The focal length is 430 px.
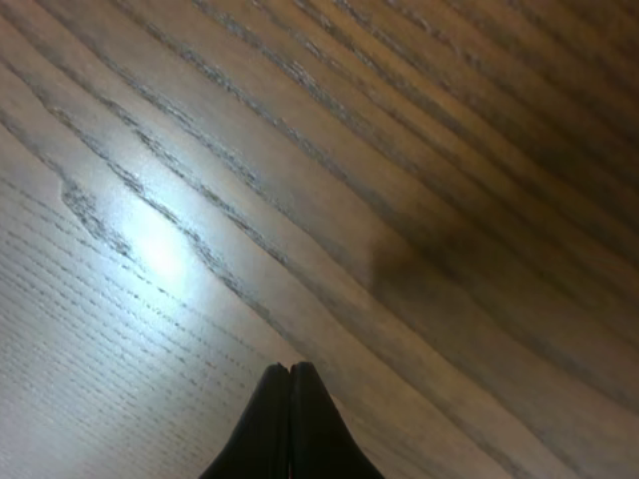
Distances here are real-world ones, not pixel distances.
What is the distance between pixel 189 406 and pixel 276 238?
0.236 ft

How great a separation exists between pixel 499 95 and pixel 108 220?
11.2 cm

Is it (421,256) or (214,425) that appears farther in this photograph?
(214,425)

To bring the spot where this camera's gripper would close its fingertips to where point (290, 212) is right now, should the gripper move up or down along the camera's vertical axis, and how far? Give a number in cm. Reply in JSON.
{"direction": "up", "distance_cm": 4.2}

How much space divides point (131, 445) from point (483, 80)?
16.8cm

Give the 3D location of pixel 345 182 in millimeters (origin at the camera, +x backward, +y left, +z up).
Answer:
(-114, -7, 15)

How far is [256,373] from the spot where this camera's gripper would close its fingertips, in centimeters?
4.7

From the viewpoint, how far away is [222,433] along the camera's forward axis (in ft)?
0.492

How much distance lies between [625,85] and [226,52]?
0.299 feet

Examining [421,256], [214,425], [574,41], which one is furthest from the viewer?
[214,425]

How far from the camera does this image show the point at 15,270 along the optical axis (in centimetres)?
13.8

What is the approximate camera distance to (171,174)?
0.119m

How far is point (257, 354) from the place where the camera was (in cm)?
13.6

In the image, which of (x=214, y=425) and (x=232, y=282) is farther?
(x=214, y=425)

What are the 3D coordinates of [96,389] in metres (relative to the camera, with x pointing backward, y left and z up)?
(-0.151, 0.081, -0.055)

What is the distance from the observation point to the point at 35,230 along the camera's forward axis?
13.1 centimetres

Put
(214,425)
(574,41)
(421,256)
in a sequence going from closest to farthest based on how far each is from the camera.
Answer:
(574,41) → (421,256) → (214,425)

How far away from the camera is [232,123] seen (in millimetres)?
112

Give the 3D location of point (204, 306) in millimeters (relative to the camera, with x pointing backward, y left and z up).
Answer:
(-133, 36, -21)

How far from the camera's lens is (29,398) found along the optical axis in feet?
0.517

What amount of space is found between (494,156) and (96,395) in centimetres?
15.3

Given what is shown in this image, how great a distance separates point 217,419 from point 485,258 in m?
0.102

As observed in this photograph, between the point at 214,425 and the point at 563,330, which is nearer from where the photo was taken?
the point at 563,330

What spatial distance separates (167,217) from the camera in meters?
0.124

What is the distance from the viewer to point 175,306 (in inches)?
5.29

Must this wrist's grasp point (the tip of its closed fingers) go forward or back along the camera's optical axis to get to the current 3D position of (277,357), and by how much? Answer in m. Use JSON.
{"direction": "forward", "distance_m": 0.041}

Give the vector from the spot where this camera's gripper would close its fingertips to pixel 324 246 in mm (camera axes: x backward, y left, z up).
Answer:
(-26, -9, 32)
